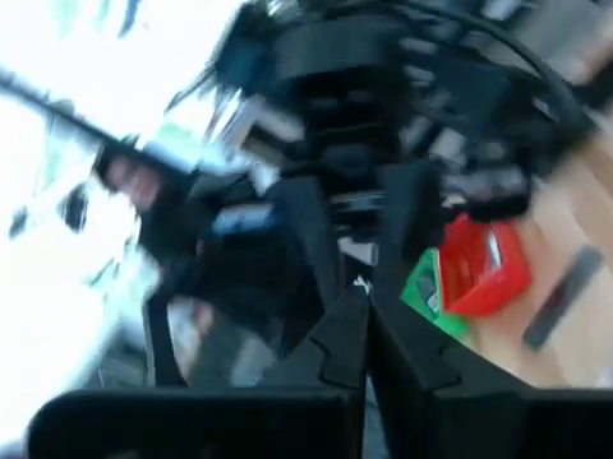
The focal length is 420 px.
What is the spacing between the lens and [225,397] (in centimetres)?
3.5

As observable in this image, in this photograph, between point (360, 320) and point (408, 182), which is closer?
point (360, 320)

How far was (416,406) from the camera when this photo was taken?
0.208 feet

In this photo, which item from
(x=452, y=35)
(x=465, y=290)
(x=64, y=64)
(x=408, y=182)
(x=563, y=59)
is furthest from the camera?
(x=64, y=64)

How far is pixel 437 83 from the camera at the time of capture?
0.55 metres

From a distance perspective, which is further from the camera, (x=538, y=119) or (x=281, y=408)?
(x=538, y=119)

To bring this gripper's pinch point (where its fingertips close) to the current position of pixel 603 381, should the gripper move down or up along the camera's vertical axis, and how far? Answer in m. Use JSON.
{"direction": "down", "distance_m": 0.117}

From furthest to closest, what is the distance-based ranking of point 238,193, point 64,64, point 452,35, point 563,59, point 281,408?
point 64,64, point 563,59, point 452,35, point 238,193, point 281,408

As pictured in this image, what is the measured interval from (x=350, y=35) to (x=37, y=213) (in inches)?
108.09

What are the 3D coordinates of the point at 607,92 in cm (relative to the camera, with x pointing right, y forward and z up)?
(38.8, 51.2, 17.7)

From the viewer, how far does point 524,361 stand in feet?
1.46

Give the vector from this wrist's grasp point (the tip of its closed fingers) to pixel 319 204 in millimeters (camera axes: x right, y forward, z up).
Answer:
(-9, 94, 31)

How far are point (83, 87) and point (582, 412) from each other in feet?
8.56

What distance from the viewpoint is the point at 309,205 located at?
20.3 centimetres

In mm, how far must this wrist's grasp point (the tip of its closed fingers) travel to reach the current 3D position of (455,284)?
515

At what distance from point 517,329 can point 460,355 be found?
0.48 meters

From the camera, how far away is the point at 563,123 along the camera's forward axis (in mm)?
540

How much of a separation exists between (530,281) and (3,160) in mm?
2796

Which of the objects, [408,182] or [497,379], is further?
[408,182]

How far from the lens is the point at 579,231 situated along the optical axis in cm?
46.4

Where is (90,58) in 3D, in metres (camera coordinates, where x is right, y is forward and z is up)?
(-1.126, 2.210, 0.896)

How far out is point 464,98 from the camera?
537 millimetres

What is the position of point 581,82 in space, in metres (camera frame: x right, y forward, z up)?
(0.394, 0.570, 0.211)

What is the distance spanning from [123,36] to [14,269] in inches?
57.65

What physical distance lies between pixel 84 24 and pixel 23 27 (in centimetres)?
29.7

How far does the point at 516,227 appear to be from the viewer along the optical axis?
1.881 ft

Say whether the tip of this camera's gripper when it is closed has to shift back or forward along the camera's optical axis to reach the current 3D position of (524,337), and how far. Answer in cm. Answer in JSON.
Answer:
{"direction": "forward", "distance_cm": 35.2}
